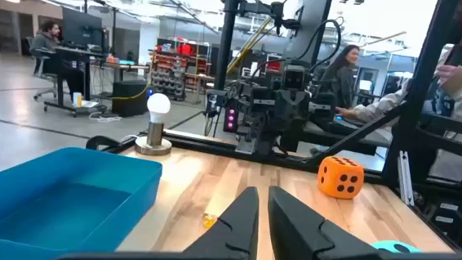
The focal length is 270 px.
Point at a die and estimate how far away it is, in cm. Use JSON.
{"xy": [341, 172], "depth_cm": 59.5}
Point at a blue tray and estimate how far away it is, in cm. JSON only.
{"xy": [62, 205], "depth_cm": 41.0}
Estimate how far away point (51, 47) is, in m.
3.432
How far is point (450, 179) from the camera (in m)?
0.795
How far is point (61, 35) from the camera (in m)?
3.519
